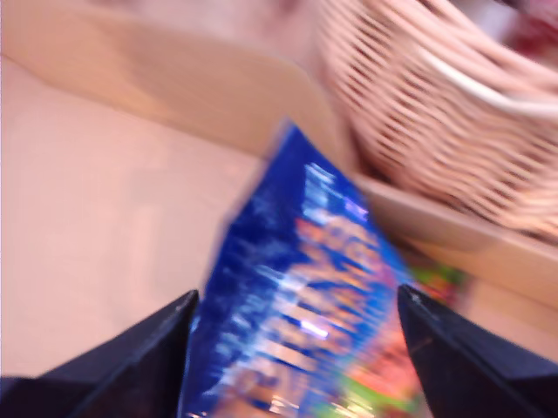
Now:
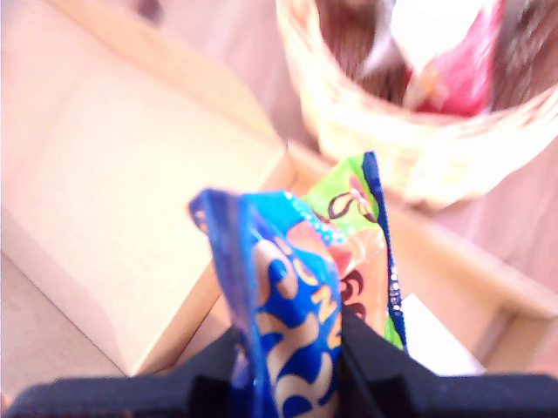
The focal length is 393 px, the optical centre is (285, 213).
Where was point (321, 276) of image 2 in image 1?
moved
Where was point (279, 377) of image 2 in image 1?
moved
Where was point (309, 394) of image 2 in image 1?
moved
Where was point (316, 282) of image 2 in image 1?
moved
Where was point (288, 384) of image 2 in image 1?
moved
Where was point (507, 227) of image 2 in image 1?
out of view
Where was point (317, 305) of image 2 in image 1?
moved
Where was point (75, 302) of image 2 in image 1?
out of view
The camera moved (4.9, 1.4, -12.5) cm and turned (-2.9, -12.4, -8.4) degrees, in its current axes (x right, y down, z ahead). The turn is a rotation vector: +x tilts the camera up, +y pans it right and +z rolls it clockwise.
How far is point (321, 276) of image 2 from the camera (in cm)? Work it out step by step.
Match in image 1: it moved, so can't triangulate
Depth by eye: about 8.3 cm
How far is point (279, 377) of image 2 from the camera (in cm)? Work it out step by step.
Match in image 1: it moved, so can't triangulate
Depth by eye: about 8.0 cm
